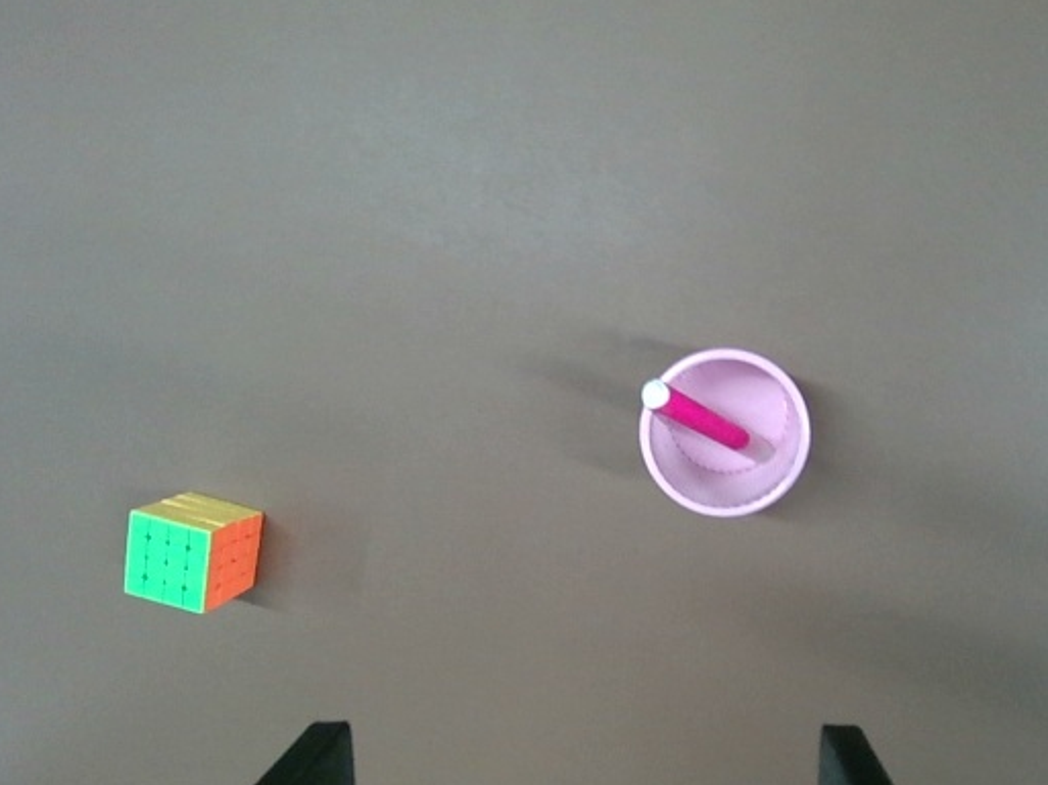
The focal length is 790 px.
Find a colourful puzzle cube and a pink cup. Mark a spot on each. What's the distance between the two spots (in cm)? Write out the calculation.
Colourful puzzle cube: at (193, 542), depth: about 51.7 cm
Pink cup: at (709, 477), depth: about 49.8 cm
Gap across the image: about 34.0 cm
Depth gap = 51.7 - 49.8 = 1.9 cm
Straight-line distance = sqrt(gap across the image^2 + depth gap^2) = sqrt(34.0^2 + 1.9^2) = 34.1 cm
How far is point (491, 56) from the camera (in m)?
0.49
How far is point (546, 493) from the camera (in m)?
0.54
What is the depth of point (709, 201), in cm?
49.2
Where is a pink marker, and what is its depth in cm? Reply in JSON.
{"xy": [660, 395], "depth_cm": 40.5}
